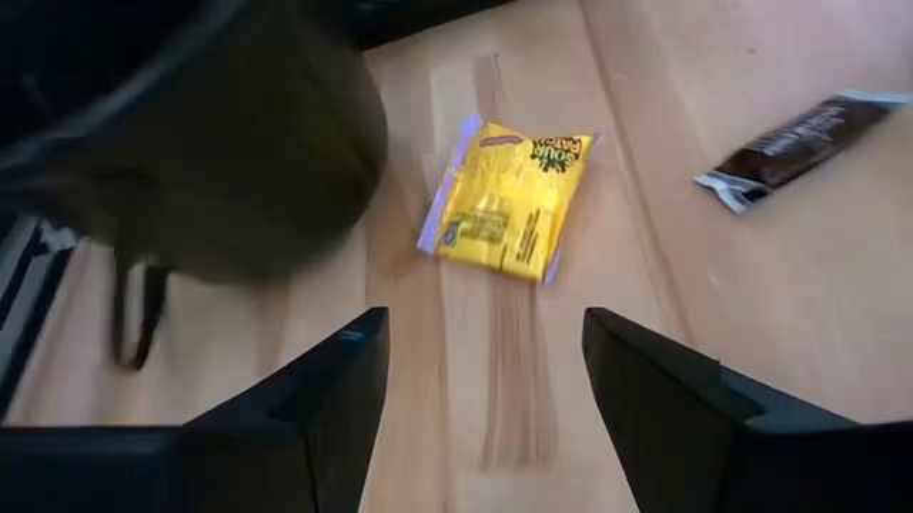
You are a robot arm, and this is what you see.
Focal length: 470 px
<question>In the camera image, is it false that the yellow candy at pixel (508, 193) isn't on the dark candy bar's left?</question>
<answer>yes</answer>
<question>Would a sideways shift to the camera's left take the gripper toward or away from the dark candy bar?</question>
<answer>away from</answer>
